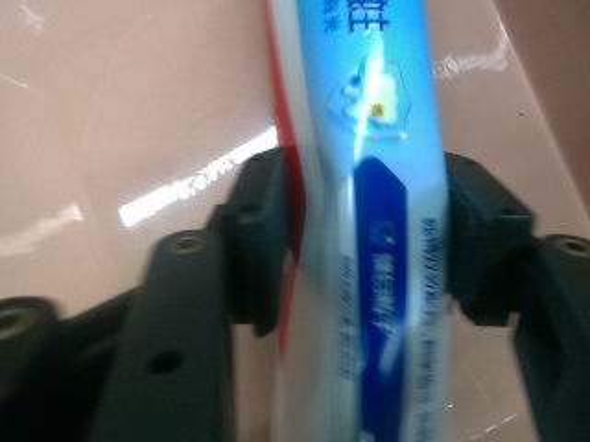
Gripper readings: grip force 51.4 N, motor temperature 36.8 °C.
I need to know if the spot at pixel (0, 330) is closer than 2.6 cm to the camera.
nope
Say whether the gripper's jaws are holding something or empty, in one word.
Holding
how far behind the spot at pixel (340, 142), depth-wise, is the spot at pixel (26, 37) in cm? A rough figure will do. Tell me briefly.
It's 6 cm farther away.
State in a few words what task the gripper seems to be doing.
Grasping a packaged item
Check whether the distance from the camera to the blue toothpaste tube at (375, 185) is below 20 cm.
yep
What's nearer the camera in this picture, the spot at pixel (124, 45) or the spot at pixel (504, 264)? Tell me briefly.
The spot at pixel (504, 264) is nearer.
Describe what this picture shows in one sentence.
A black gripper closes around a blue, white and red tube-like package with Chinese characters on it, above a shiny pinkish-beige surface.
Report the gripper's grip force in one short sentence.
The gripper's grip force is 51.4 N.
